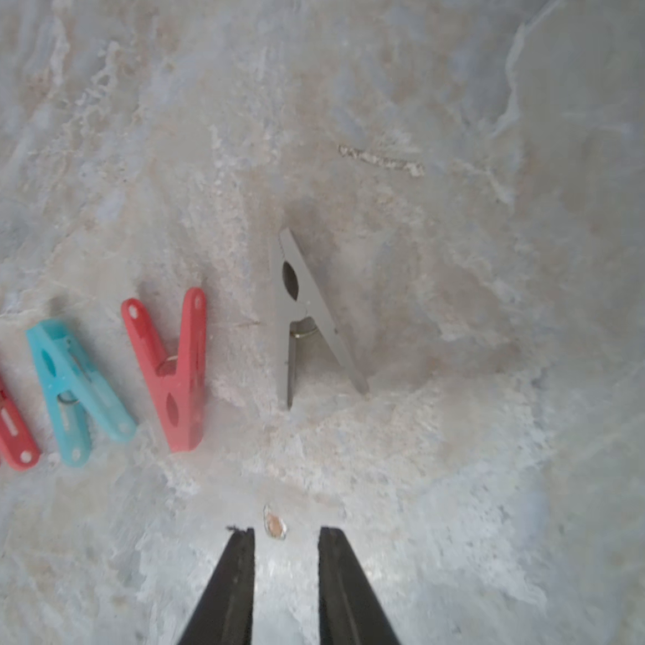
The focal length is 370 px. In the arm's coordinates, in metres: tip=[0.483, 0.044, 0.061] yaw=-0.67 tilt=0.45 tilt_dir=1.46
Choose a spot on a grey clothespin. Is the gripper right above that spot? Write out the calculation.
Grey clothespin: pixel (302, 311)
Where the gripper would land: (317, 470)
Offset right in the picture ≈ -0.004 m
Offset up in the picture ≈ 0.055 m
Picture right, in the arm's axes = (cos(yaw), sin(yaw)) = (cos(-0.67), sin(-0.67)) = (0.784, -0.621)
Picture up, in the arm's axes = (-sin(yaw), cos(yaw)) = (0.621, 0.784)
Move = offset right * picture right + offset up * picture up = -0.004 * (0.784, -0.621) + 0.055 * (0.621, 0.784) = (0.031, 0.046) m
Target = tip + move = (0.483, 0.044) + (0.031, 0.046) = (0.514, 0.090) m
Length of the move = sqrt(0.031^2 + 0.046^2) = 0.055 m
Lined up (within 0.02 m)? 0.055 >= 0.02, so no
